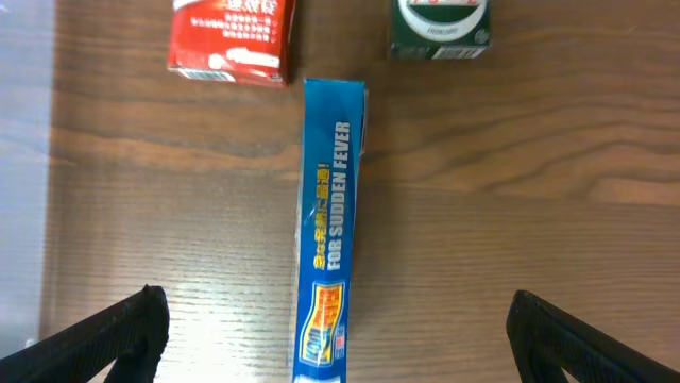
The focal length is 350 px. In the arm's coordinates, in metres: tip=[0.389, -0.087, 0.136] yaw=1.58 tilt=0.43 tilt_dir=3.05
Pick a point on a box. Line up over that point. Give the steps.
Box: pixel (440, 27)
Going straight down, the gripper lands at: (332, 278)
Offset right in the picture ≈ 0.068 m
Offset up in the picture ≈ 0.136 m
Picture right, in the arm's axes = (cos(yaw), sin(yaw)) = (cos(1.58), sin(1.58)) = (-0.009, 1.000)
Picture up, in the arm's axes = (-sin(yaw), cos(yaw)) = (-1.000, -0.009)
Move = offset right * picture right + offset up * picture up = 0.068 * (-0.009, 1.000) + 0.136 * (-1.000, -0.009) = (-0.137, 0.067) m
Goal = tip + move = (0.389, -0.087) + (-0.137, 0.067) = (0.252, -0.020) m
Distance to move = sqrt((-0.137)^2 + 0.067^2) = 0.153 m
Lined up to begin with (within 0.02 m)? 0.153 >= 0.02, so no
